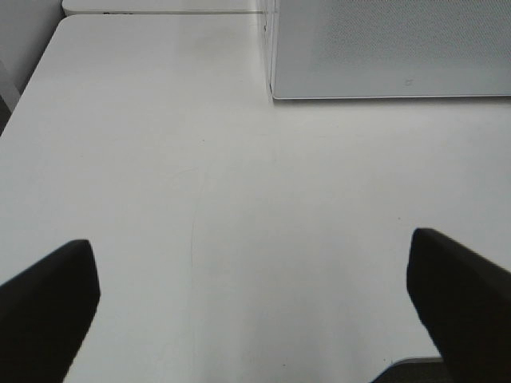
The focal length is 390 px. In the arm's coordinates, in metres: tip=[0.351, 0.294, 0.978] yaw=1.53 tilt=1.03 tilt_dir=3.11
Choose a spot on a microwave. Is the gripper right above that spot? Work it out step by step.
Microwave: at (383, 48)
Where the gripper would land: below the picture
Offset right in the picture ≈ 0.160 m
Offset up in the picture ≈ 0.371 m
Picture right, in the arm's axes = (cos(yaw), sin(yaw)) = (cos(1.53), sin(1.53)) = (0.041, 0.999)
Picture up, in the arm's axes = (-sin(yaw), cos(yaw)) = (-0.999, 0.041)
Move = offset right × picture right + offset up × picture up = 0.160 × (0.041, 0.999) + 0.371 × (-0.999, 0.041) = (-0.364, 0.175) m
Goal = tip + move = (0.351, 0.294) + (-0.364, 0.175) = (-0.013, 0.469) m
Distance to move = √((-0.364)² + 0.175²) = 0.404 m
Lined up (within 0.02 m)? 0.404 ≥ 0.02, so no
